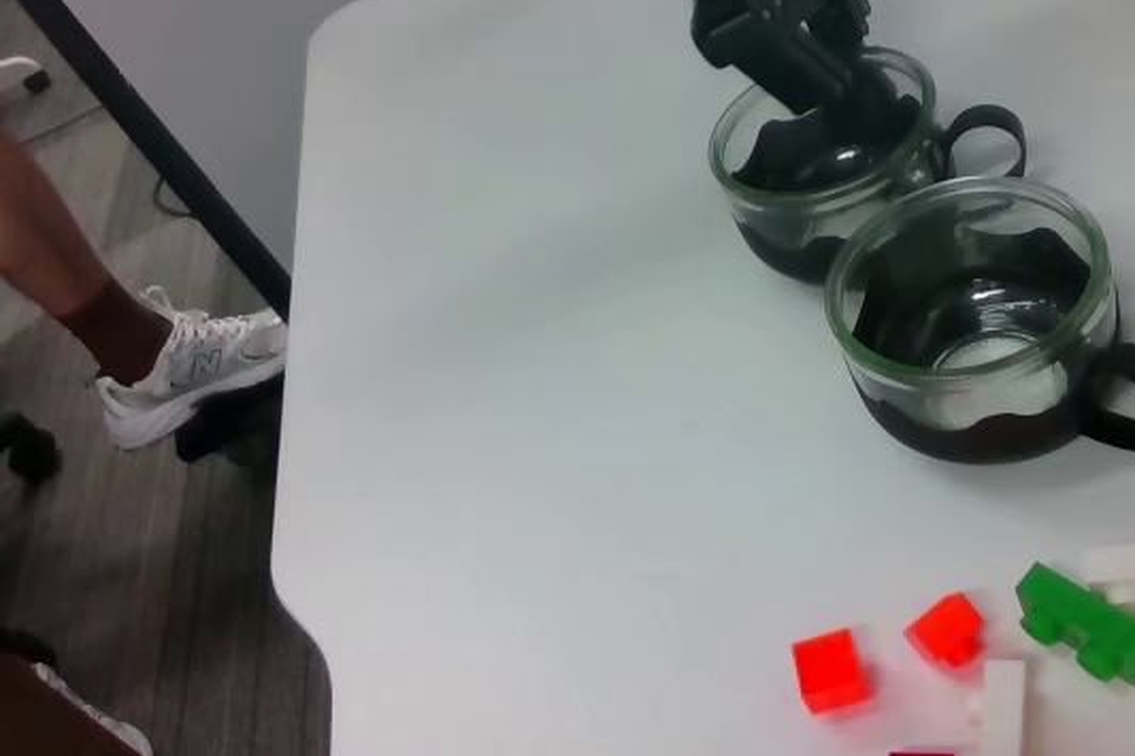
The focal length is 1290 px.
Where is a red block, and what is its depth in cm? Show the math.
Location: (831, 669)
Edges: (819, 638), (840, 705)
Size in the image = √((840 − 819)² + (705 − 638)²) = 70 px
Physical size ≈ 1.7 cm
Depth = focal length × physical size / size in the image = 1290 × 1.7 / 70 = 31.3 cm
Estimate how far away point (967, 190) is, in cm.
37.1
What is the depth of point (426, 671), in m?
0.378
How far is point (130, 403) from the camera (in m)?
1.574
